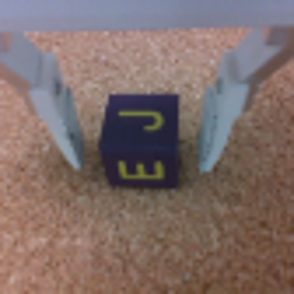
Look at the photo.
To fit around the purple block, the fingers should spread 3.3 centimetres.
